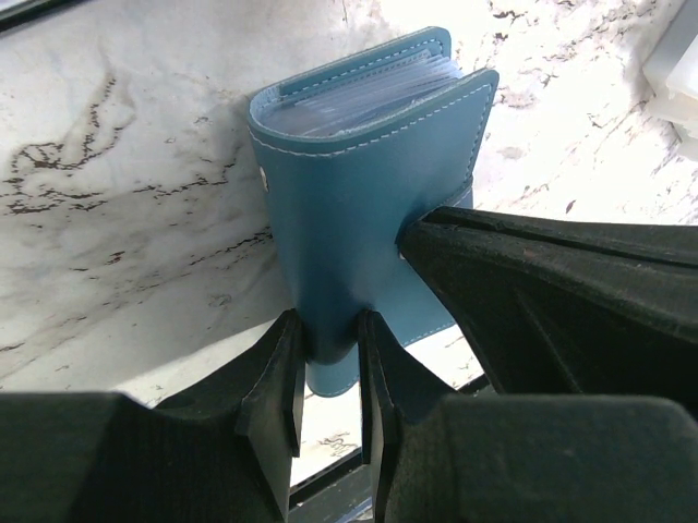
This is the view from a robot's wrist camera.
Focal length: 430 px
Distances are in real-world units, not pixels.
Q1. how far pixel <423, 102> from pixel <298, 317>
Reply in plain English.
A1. I get 7.2 cm.

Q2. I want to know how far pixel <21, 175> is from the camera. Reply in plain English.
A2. Somewhere near 8.7 cm.

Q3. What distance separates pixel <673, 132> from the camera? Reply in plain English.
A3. I'd estimate 29.0 cm.

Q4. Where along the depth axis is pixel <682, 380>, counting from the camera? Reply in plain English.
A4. About 7.7 cm from the camera.

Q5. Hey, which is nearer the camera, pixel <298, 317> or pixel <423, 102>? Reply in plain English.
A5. Pixel <423, 102>, it seems.

